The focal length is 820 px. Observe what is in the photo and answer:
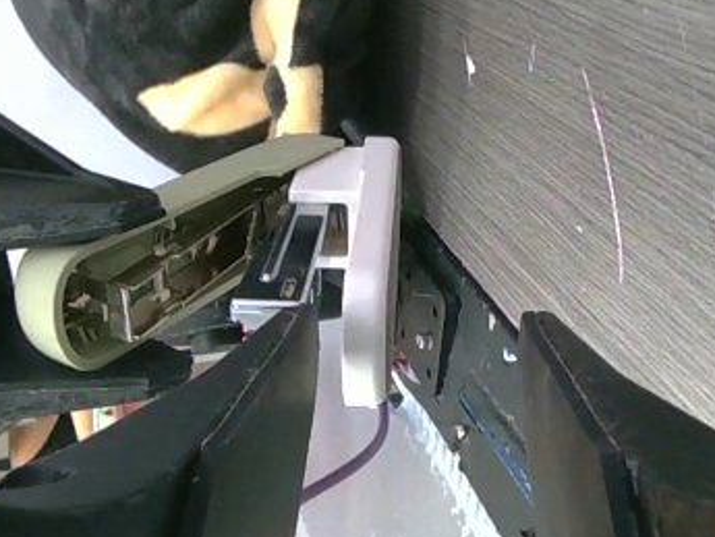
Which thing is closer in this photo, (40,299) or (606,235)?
(40,299)

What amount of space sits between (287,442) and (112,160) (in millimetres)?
698

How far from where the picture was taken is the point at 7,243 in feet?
0.546

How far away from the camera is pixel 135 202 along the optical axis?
0.557 ft

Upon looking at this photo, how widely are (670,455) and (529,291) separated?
27.9 centimetres

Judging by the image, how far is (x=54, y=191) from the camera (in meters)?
0.189

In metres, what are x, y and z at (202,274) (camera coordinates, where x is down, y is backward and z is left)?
(0.001, -0.198, 0.037)

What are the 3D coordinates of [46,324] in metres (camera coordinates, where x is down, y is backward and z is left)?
(0.011, -0.169, 0.062)

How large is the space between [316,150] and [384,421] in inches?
14.26

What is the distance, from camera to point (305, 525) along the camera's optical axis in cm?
86.9

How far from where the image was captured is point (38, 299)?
0.555 feet

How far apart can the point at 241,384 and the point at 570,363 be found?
0.044 m

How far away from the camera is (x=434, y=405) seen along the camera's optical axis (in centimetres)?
46.6

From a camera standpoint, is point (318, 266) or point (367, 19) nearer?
point (318, 266)

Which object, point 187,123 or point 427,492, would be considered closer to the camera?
point 187,123

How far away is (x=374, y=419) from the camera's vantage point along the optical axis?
59.4cm

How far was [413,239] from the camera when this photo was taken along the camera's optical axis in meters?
0.471

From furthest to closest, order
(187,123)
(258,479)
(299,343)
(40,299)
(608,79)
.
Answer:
(187,123) > (608,79) > (40,299) > (299,343) > (258,479)

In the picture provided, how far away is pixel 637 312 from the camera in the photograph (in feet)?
0.917

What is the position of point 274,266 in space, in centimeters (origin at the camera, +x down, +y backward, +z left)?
(-0.1, -17.9, 1.8)

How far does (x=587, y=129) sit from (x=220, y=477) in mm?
243

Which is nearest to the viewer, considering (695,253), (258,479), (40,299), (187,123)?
(258,479)

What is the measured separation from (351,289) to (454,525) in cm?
33.7
